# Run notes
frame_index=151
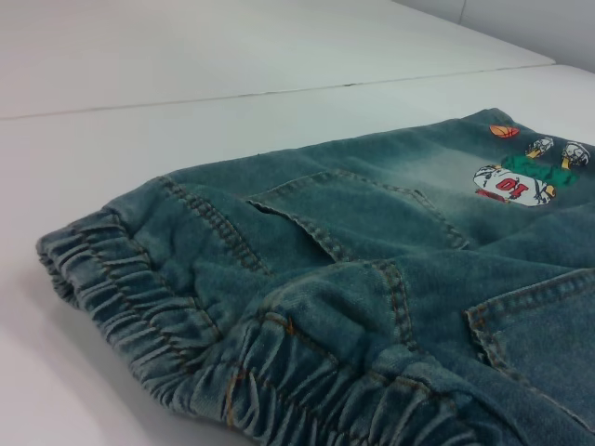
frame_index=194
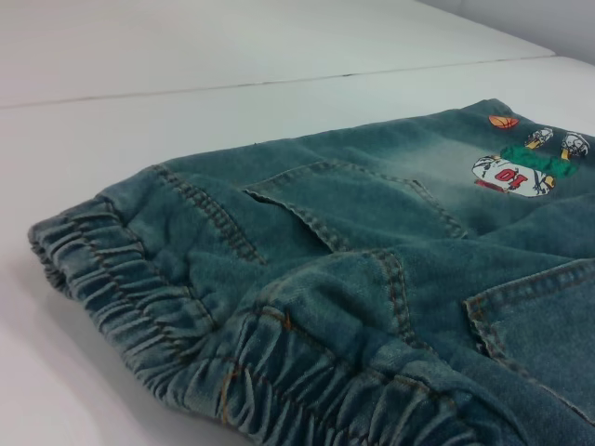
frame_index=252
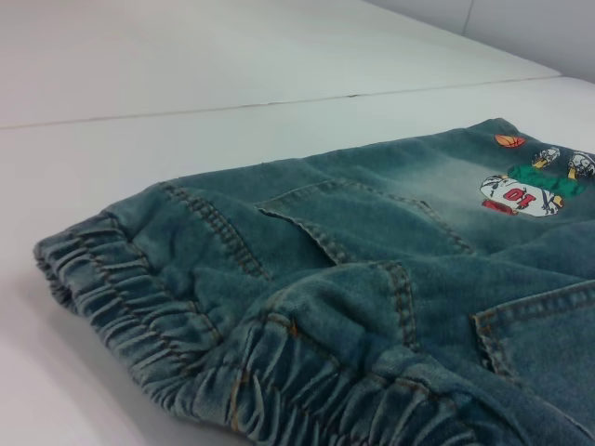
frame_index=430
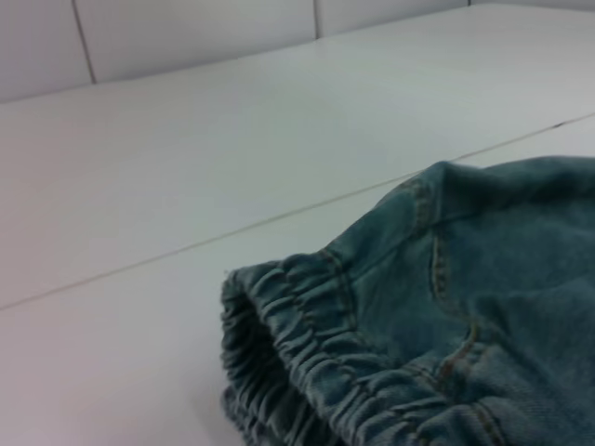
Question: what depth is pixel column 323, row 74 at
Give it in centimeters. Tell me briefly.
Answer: Depth: 79.5 cm.

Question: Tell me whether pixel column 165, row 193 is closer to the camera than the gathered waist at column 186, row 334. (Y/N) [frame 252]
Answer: N

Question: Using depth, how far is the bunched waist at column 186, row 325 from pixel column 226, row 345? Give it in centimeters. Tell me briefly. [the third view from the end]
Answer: Somewhere around 3.0 cm.

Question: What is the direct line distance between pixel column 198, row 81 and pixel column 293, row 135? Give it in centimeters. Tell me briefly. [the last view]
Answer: Around 32.5 cm, point to point.

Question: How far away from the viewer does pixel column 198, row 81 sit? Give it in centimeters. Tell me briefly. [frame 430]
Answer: 84.8 cm.

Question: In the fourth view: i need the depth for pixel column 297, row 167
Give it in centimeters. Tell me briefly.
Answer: About 50.2 cm.

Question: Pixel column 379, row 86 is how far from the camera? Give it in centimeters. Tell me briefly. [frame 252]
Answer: It's roughly 68.0 cm from the lens.

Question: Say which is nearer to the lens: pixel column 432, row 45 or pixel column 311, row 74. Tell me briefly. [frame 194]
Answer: Pixel column 311, row 74 is in front.

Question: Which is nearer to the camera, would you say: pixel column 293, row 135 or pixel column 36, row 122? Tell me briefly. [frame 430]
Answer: pixel column 293, row 135

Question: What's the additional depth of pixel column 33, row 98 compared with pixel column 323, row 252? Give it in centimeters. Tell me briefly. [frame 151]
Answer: It's 14.2 cm deeper.

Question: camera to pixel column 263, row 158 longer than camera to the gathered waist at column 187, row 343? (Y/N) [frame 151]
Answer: Y

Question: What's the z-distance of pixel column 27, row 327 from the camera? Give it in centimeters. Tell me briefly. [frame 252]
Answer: Maybe 26.0 cm.

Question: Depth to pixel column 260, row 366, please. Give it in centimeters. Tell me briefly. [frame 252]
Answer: Approximately 22.3 cm.

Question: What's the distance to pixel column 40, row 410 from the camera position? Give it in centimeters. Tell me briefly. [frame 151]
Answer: Roughly 23.1 cm from the viewpoint.

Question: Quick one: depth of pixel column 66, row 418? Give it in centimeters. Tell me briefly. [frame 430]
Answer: Somewhere near 26.5 cm.

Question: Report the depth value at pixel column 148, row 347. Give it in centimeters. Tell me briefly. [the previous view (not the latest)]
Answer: I'd estimate 24.4 cm.

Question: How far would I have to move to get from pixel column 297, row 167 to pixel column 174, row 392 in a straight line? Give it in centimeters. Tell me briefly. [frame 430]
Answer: Close to 27.1 cm.

